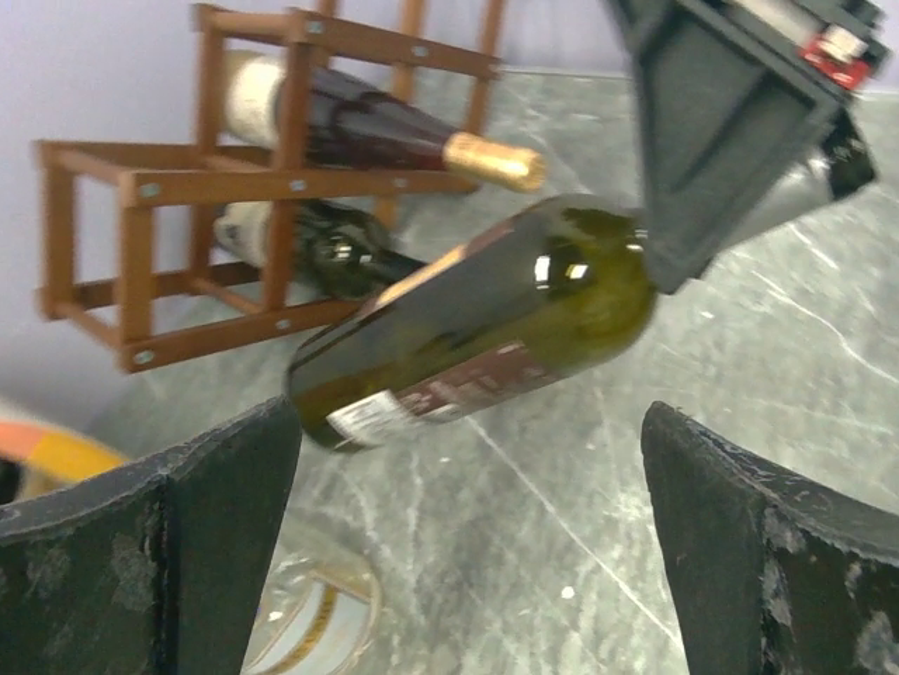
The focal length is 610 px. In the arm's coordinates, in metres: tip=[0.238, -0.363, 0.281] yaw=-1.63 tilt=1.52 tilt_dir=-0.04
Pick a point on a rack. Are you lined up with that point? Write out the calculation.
Rack: at (198, 175)
Spot straight below the gripper: (609, 629)
Offset right in the image ~ -0.199 m
Offset up in the image ~ 0.223 m
Image right, in the arm's axes = (cos(yaw), sin(yaw)) = (cos(-1.63), sin(-1.63)) = (-0.059, -0.998)
Image up, in the arm's axes = (-sin(yaw), cos(yaw)) = (0.998, -0.059)
Move = offset right * image right + offset up * image up = -0.199 * (-0.059, -0.998) + 0.223 * (0.998, -0.059) = (0.234, 0.185) m
Target = tip + move = (0.238, -0.363) + (0.234, 0.185) = (0.472, -0.178) m
Length of the move = sqrt(0.234**2 + 0.185**2) = 0.298 m
Lined up (within 0.02 m)? 0.298 >= 0.02, so no
